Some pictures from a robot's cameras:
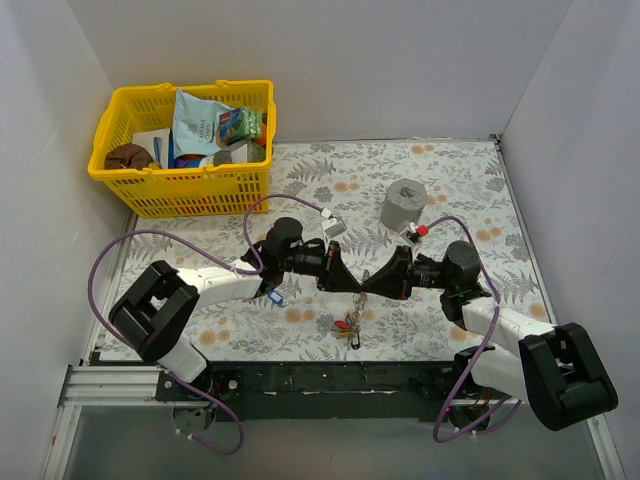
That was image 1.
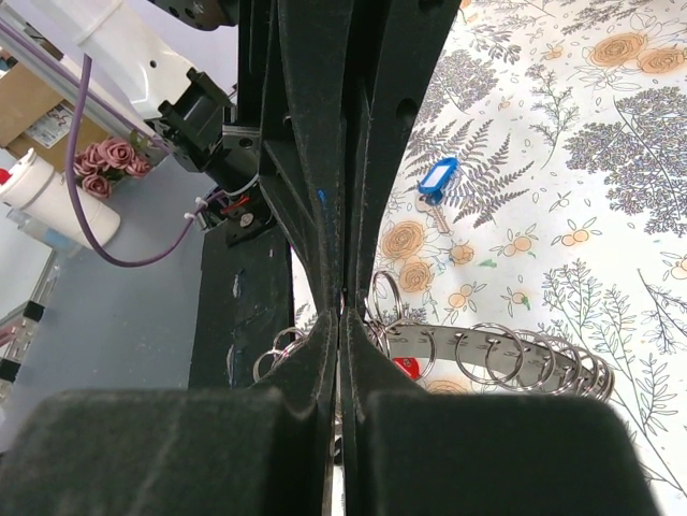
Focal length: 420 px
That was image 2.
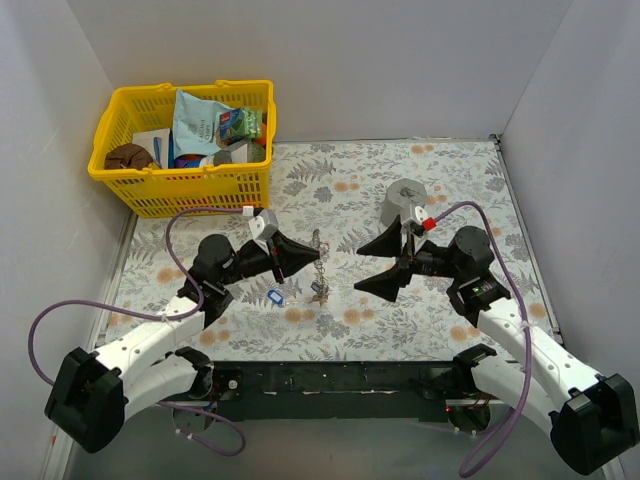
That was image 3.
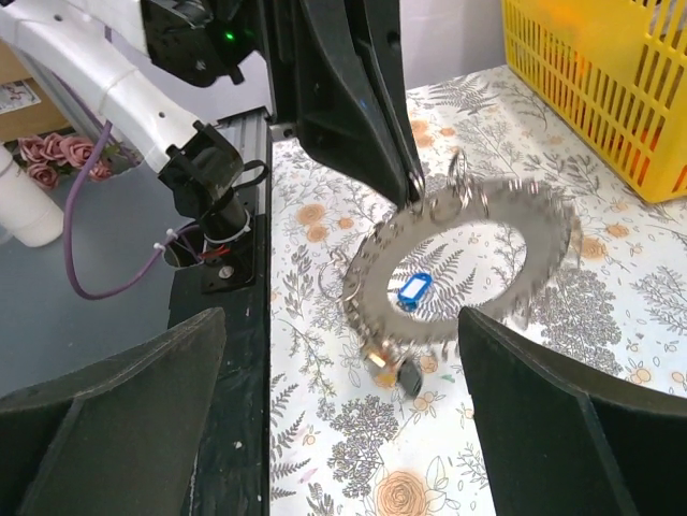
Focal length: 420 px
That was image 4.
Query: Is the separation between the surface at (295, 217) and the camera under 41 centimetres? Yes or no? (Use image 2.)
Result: yes
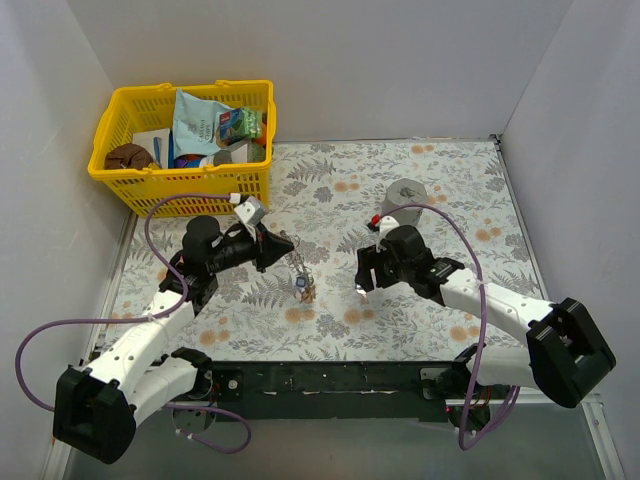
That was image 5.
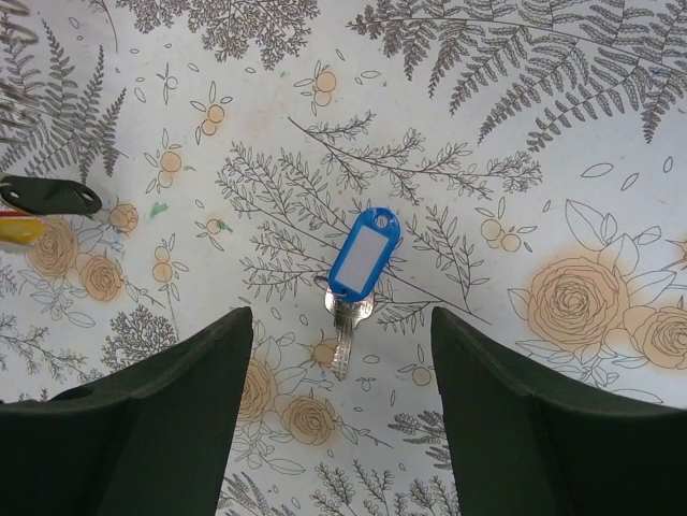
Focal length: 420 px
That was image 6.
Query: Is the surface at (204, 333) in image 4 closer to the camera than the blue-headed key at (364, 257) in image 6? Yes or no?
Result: yes
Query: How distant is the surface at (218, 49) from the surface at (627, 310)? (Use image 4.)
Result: 40.9 centimetres
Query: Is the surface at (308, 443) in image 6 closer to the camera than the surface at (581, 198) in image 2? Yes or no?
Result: yes
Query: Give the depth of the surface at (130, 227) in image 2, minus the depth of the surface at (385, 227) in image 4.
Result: 48.8 centimetres
